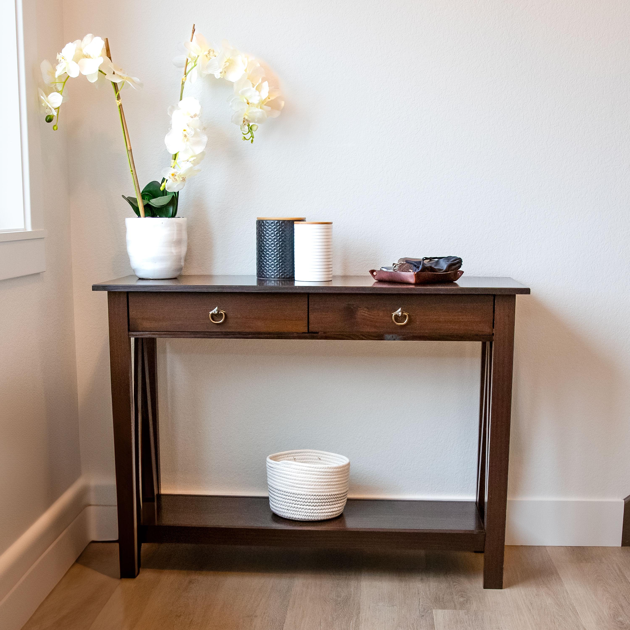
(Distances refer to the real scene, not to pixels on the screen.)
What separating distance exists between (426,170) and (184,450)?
3.78ft

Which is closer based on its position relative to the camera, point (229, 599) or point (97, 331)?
point (229, 599)

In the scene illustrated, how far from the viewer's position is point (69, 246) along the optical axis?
2.03 meters

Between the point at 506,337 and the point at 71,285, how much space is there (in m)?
1.31

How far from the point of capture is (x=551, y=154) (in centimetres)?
194

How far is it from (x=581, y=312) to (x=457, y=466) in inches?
23.9

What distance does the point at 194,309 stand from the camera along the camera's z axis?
1.70 m

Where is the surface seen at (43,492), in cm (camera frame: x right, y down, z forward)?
(-75, 49, 183)

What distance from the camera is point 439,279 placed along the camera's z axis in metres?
1.73

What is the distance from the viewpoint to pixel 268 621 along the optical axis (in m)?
1.63

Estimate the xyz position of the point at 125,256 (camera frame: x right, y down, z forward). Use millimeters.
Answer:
(-588, -181, 2049)

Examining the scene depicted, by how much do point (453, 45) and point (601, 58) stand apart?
0.42 metres

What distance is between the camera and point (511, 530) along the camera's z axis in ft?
6.80

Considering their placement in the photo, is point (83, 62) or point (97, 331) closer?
point (83, 62)

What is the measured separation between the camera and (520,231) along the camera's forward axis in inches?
77.7

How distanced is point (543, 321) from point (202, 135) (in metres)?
1.14

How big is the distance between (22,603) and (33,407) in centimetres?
48

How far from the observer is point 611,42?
6.21 ft

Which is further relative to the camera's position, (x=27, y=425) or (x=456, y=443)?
(x=456, y=443)

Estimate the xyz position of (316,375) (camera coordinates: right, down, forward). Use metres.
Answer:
(0.00, 0.19, 2.07)

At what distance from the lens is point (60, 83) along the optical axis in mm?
1766
